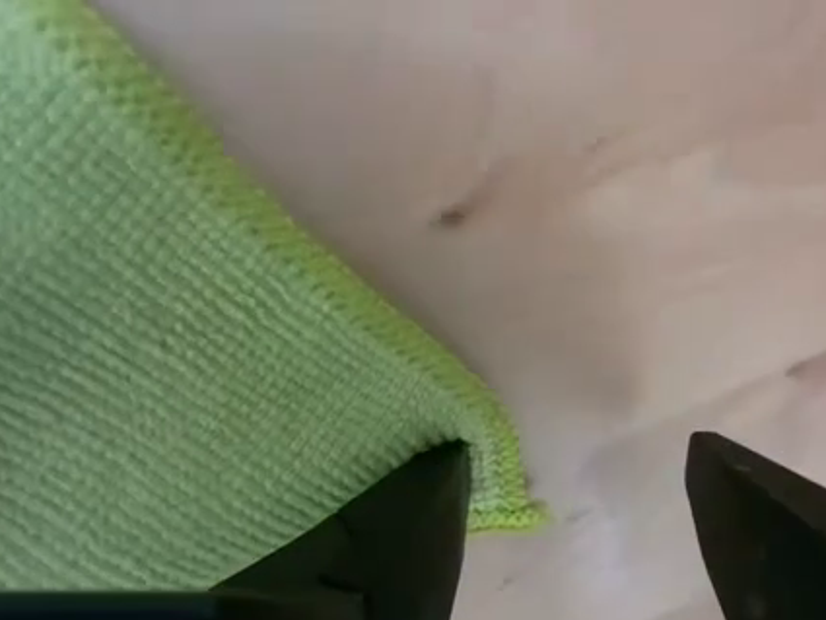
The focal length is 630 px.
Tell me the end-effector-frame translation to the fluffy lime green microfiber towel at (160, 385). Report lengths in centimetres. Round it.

Left: 6 centimetres, up: 2 centimetres, back: 2 centimetres

